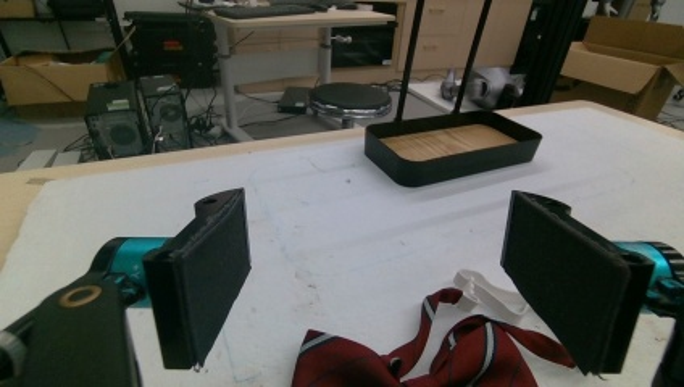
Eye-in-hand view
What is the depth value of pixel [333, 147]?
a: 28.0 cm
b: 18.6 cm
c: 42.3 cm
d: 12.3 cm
c: 42.3 cm
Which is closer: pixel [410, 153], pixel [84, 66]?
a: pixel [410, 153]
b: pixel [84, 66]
a: pixel [410, 153]
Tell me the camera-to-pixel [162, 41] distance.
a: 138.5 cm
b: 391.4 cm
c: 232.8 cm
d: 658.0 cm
c: 232.8 cm
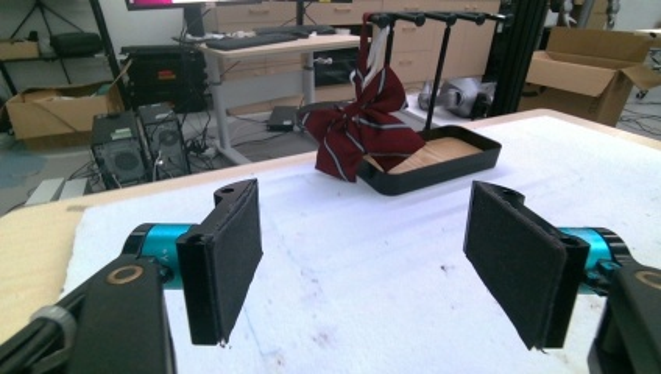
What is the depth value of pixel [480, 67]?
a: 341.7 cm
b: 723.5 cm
a: 341.7 cm
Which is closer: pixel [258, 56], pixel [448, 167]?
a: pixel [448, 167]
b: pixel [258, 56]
a: pixel [448, 167]
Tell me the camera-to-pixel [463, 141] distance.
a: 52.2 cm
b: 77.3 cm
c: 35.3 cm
a: 52.2 cm
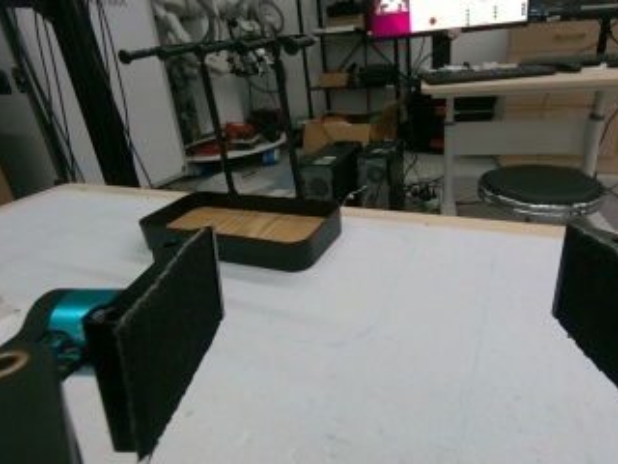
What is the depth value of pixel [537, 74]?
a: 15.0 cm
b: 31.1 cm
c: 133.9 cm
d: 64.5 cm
c: 133.9 cm
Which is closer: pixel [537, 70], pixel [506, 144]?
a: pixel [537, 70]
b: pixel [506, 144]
a: pixel [537, 70]
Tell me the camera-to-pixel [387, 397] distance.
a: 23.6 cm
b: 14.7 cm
a: 23.6 cm
